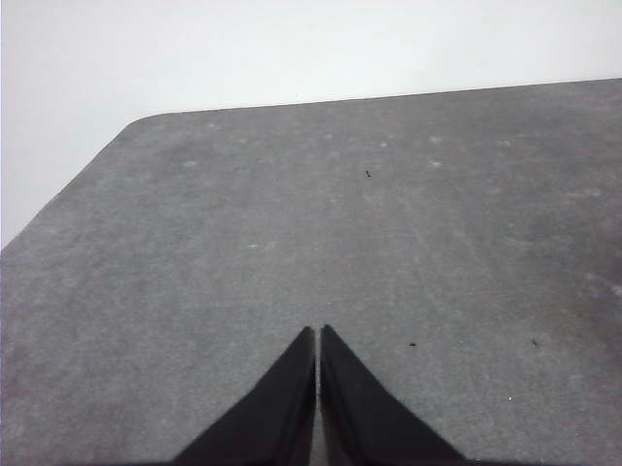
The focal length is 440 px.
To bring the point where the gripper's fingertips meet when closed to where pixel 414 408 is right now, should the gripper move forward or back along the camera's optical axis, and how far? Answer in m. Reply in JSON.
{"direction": "forward", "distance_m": 0.111}

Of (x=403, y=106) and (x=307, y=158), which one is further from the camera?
(x=403, y=106)

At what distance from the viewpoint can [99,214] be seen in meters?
0.442

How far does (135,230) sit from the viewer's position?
409mm

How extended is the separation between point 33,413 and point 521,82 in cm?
73.6

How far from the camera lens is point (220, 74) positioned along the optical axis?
26.30 inches

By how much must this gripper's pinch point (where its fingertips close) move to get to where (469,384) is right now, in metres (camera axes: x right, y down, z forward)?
(0.082, 0.054, 0.120)

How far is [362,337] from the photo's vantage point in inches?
10.97

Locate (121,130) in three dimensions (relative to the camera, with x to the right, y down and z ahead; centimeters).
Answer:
(-29.3, -15.4, 66.1)

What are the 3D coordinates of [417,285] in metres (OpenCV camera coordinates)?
(0.071, 0.038, 0.316)

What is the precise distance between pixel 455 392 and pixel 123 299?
23.7 cm

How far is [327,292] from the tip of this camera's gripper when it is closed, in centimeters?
19.4

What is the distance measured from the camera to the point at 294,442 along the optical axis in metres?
0.086

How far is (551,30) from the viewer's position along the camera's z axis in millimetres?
653

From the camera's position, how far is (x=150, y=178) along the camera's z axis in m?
0.504

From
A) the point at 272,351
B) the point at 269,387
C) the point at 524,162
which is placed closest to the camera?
the point at 269,387

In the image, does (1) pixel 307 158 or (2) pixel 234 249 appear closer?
(2) pixel 234 249

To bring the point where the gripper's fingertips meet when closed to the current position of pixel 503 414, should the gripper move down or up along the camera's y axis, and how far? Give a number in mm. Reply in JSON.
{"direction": "down", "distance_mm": 63}

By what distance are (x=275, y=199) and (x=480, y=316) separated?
0.232 metres

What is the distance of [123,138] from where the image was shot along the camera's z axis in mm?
628

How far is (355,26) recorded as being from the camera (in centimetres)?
63.9

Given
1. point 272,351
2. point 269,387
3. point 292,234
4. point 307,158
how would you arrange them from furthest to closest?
point 307,158
point 292,234
point 272,351
point 269,387

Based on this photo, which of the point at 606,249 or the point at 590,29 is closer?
the point at 606,249

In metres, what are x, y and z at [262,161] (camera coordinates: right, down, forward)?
(-0.066, -0.085, 0.522)

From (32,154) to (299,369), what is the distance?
0.792 meters

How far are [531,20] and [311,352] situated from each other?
0.709 meters
